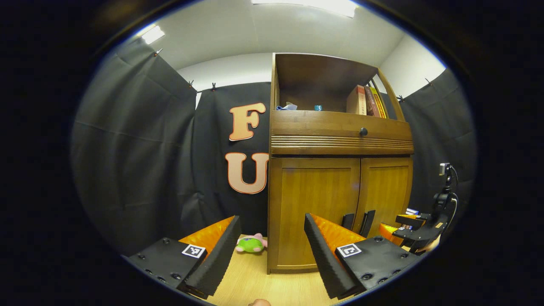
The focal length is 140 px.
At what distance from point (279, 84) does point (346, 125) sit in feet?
2.237

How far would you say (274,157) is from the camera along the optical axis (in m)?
0.390

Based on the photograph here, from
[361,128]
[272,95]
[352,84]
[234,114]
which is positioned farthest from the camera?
[234,114]

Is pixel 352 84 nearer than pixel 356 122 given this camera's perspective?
No

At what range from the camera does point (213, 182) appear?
0.977 m

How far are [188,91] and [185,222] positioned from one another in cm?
121.0

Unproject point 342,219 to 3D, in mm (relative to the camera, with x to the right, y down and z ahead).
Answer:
(231, 237, 350)

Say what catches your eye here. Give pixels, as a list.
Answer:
- wooden floor (250, 280)

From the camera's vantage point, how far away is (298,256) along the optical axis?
34.9cm

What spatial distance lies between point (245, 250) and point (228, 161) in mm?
703

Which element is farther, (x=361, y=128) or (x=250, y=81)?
(x=250, y=81)

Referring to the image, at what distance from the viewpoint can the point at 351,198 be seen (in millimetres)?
357

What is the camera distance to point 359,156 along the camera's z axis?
364mm

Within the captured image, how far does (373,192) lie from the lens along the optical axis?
350mm

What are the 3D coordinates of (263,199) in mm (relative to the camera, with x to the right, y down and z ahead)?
(-54, 364, 918)

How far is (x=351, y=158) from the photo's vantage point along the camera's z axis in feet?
1.208

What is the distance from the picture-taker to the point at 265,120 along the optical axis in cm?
97.7

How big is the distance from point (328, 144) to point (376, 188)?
25.8 cm
